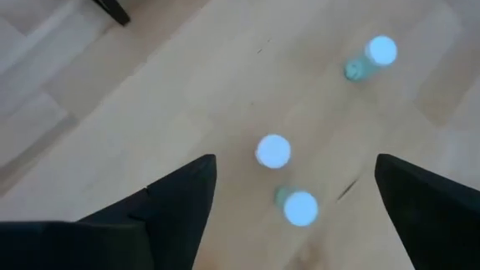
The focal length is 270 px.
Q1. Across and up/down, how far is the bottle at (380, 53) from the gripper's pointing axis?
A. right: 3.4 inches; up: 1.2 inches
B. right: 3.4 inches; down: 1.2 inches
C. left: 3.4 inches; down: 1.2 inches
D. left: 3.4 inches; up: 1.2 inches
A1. A

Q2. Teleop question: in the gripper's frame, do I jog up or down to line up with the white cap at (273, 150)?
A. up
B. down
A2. B

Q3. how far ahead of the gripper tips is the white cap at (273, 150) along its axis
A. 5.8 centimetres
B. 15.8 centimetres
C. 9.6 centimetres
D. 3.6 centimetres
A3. C

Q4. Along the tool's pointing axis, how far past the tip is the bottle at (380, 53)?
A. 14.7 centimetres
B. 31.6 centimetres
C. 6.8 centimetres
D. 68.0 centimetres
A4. A

